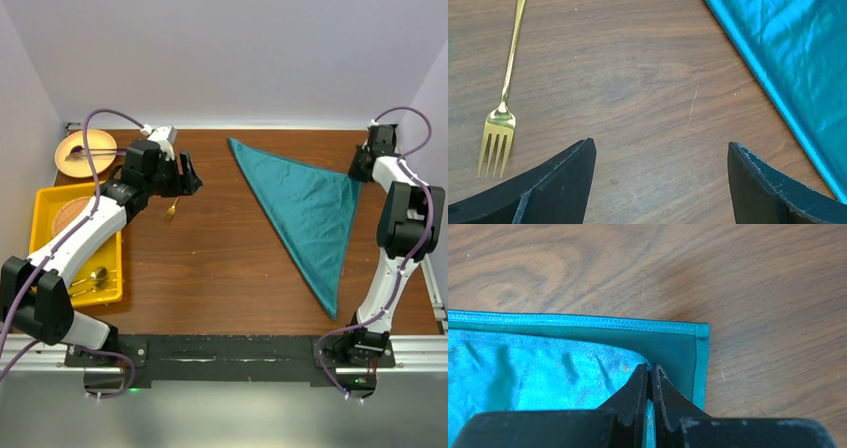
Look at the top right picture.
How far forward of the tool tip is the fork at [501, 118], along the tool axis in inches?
3.8

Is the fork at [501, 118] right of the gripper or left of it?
left

